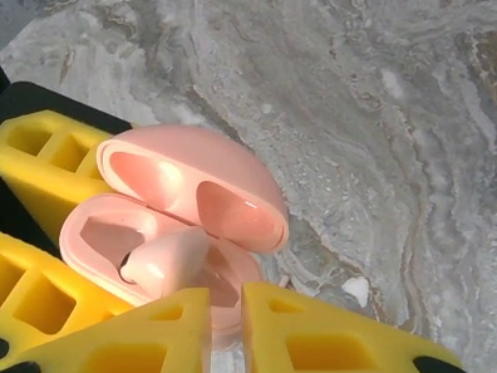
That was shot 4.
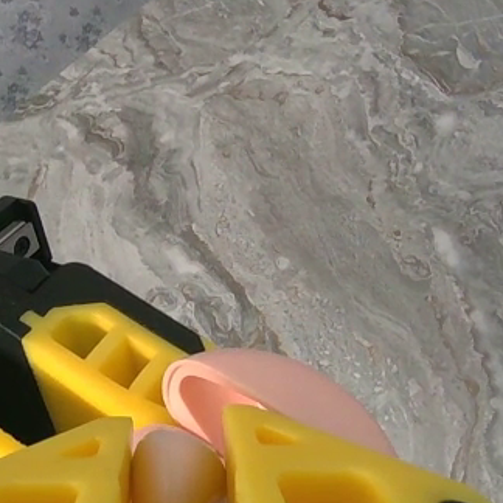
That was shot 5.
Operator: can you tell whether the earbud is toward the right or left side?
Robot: left
